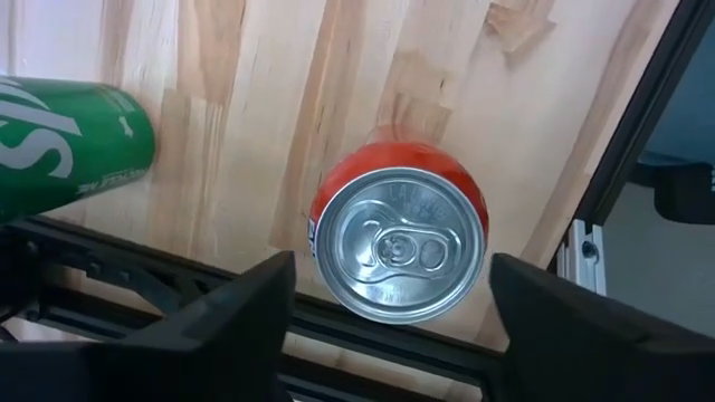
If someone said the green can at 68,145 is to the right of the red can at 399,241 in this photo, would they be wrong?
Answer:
Yes
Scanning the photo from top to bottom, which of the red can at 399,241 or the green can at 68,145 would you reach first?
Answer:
The green can
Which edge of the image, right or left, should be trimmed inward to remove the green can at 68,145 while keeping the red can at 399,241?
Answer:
Left
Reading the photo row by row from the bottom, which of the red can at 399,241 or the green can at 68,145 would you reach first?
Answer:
The red can
